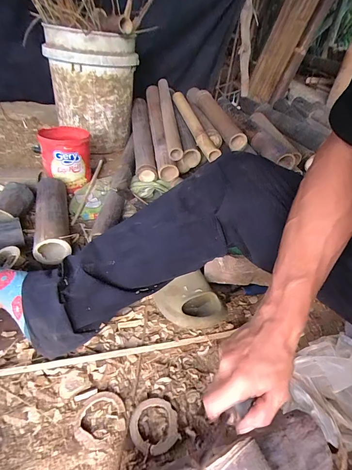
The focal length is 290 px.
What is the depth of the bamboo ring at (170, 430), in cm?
40.6
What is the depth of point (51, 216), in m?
0.666
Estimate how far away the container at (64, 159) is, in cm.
85.3
